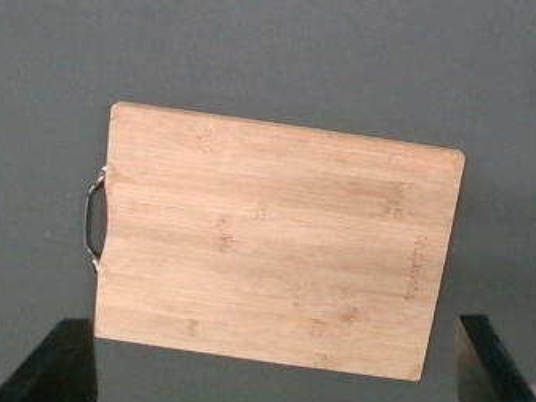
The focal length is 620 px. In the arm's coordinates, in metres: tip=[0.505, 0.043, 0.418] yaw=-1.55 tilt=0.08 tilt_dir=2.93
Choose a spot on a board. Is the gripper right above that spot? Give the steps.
Board: at (277, 241)
Where the gripper would land: (314, 113)
Error right in the picture ≈ -0.038 m
Error up in the picture ≈ -0.121 m
Picture right, in the arm's axes = (cos(yaw), sin(yaw)) = (cos(-1.55), sin(-1.55)) = (0.021, -1.000)
Picture up, in the arm's axes = (-sin(yaw), cos(yaw)) = (1.000, 0.021)
Move = error right × picture right + error up × picture up = -0.038 × (0.021, -1.000) + (-0.121) × (1.000, 0.021) = (-0.122, 0.035) m
Target = tip + move = (0.505, 0.043) + (-0.122, 0.035) = (0.383, 0.078) m
Length of the move = √((-0.122)² + 0.035²) = 0.127 m
Lined up (within 0.02 m)? 0.127 ≥ 0.02, so no
